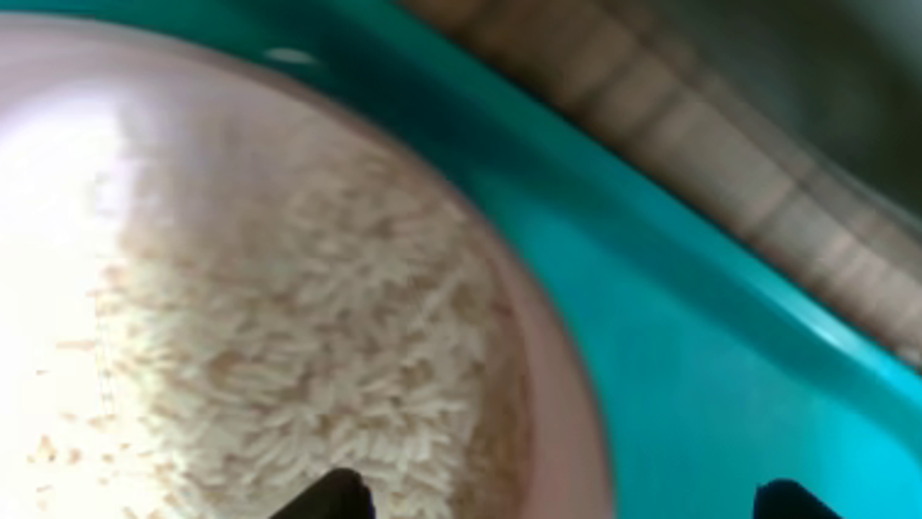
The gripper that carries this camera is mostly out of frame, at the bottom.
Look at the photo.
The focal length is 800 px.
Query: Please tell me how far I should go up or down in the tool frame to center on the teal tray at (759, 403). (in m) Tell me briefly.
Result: Move the gripper 0.024 m down.
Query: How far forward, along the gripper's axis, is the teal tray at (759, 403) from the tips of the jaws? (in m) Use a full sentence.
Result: The remaining forward travel before the fingers are even with the teal tray at (759, 403) is 0.050 m.
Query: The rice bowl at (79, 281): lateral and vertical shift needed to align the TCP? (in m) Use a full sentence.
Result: Relative to where the gripper currently aims, the rice bowl at (79, 281) lies 0.071 m left and 0.014 m up.
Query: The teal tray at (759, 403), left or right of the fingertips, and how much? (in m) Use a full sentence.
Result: The sideways correction needed to align the end effector with the teal tray at (759, 403) is 0.038 m right.
